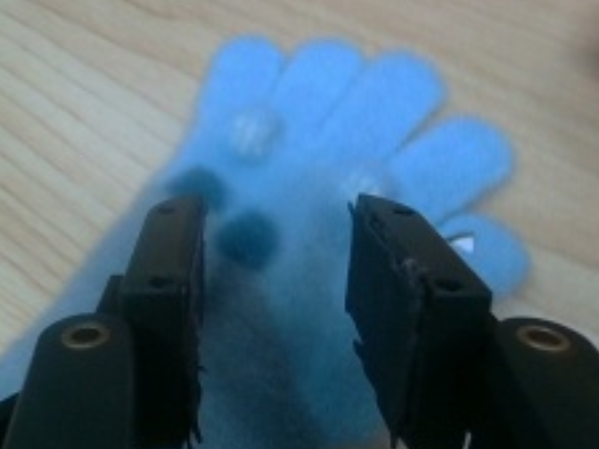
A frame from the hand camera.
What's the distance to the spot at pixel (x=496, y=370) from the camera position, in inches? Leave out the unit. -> 2.7
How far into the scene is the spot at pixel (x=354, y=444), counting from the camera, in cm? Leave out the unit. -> 11.3
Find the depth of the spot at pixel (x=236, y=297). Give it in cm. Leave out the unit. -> 12.6
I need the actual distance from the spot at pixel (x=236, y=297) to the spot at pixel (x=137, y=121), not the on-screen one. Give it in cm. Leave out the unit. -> 5.5
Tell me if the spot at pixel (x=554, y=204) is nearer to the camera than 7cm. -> no
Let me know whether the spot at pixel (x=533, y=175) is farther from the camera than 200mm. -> no
